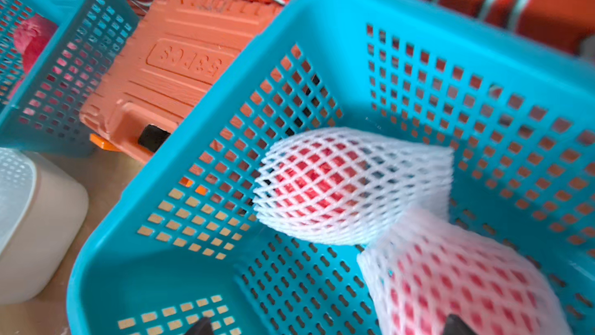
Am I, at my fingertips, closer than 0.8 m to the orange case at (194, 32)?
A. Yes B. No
A.
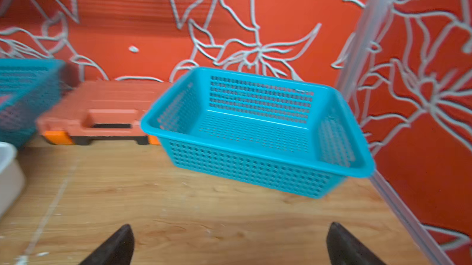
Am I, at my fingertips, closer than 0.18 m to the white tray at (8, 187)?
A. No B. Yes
A.
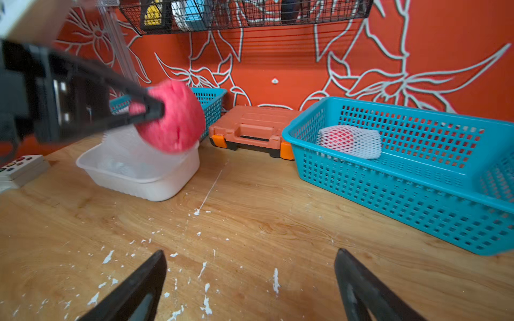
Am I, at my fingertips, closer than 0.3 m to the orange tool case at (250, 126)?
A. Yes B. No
B.
